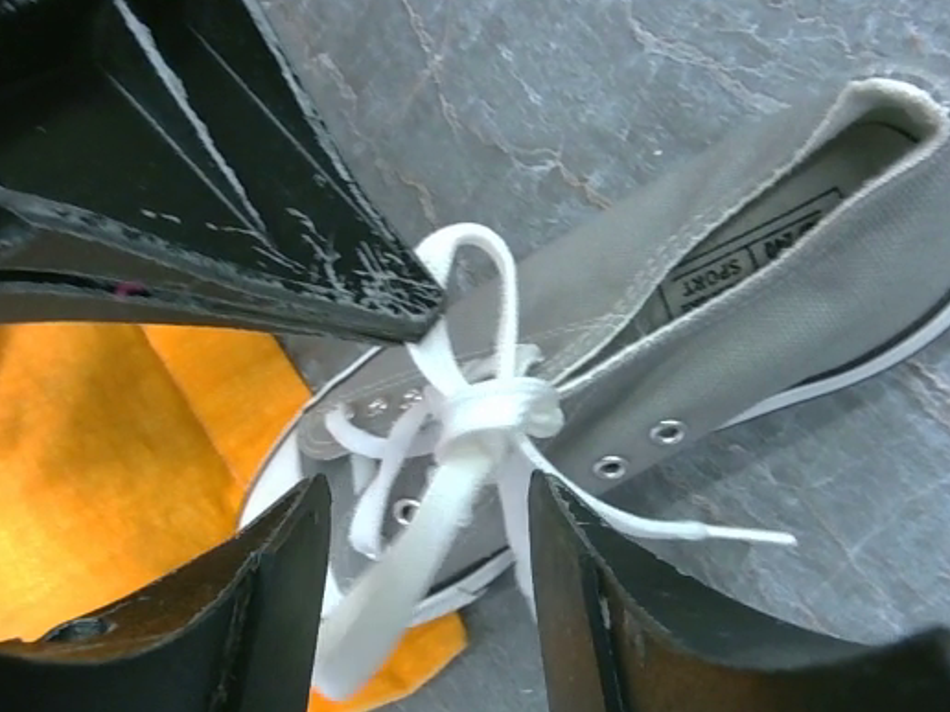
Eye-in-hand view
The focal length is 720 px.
**Find the left/right offset of the shoe at [818, 247] relative to the tips of the gripper. Measure in cm.**
Right 7 centimeters

**Project the fingertip-to-knot at [494, 413] vector onto the approach axis: how long is it in cm?**
1 centimeter

**Left or right of the gripper: the knot at [494, 413]?**
Right

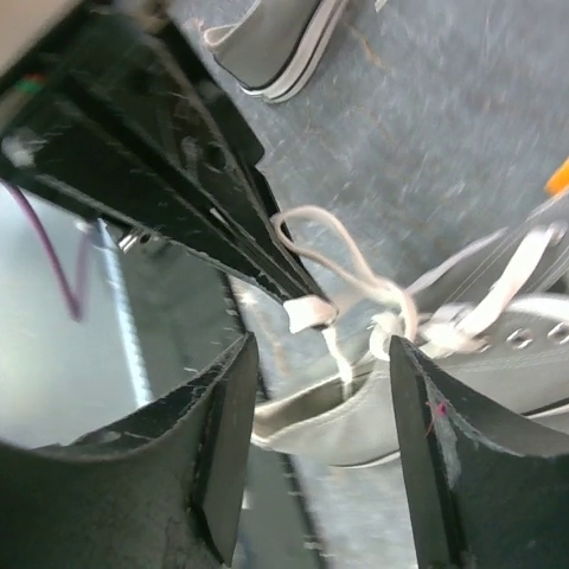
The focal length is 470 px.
**Find the left/right offset of the shoe at [273, 50] relative to the tips of the gripper. Measure in cm.**
Left 4 centimeters

**Project the fingertip-to-shoe at [273, 50] vector onto the approach axis: how long is it in cm?**
26 centimeters

